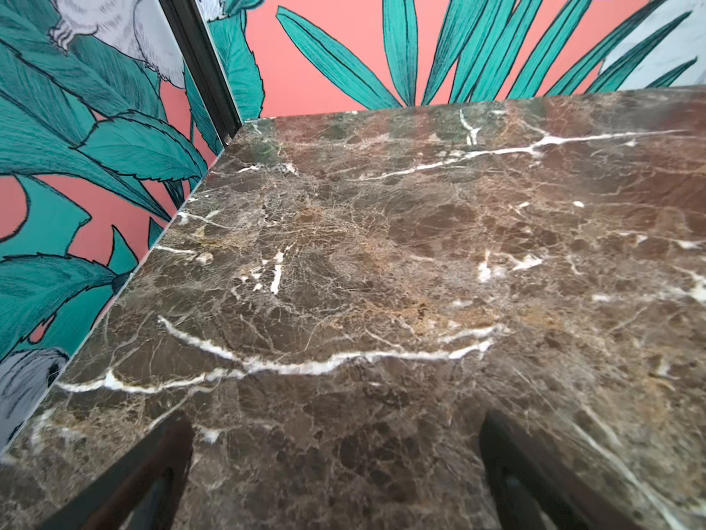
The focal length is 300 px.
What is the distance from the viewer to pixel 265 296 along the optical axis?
217mm

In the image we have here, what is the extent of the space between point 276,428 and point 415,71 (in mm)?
395

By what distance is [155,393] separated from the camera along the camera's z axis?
17.9 centimetres

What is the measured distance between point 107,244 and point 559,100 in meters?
0.490

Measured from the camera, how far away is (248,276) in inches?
9.08

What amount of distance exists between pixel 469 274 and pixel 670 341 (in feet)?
0.330

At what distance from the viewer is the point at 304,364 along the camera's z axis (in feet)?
0.595

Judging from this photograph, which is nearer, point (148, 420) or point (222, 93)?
point (148, 420)

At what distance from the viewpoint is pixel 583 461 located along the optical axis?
0.141 metres

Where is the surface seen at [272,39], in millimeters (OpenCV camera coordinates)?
(-105, -271, 368)

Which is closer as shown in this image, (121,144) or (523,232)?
(523,232)

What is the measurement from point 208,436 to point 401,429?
0.344 feet

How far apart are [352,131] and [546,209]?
0.217 metres

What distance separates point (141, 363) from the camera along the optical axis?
19.3cm

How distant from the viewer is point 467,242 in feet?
0.740

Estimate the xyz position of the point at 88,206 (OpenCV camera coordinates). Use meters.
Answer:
(-0.247, -0.051, 0.259)

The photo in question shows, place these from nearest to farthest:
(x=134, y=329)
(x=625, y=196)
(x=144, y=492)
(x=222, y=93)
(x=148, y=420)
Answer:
(x=144, y=492) → (x=148, y=420) → (x=134, y=329) → (x=625, y=196) → (x=222, y=93)

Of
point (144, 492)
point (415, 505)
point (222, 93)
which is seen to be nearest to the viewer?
point (144, 492)

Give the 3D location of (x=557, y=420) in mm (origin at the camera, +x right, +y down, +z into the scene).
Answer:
(97, 69, 151)

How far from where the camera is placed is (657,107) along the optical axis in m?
0.299

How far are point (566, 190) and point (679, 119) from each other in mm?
145

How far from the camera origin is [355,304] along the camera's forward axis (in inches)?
8.03

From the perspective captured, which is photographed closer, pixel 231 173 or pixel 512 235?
pixel 512 235
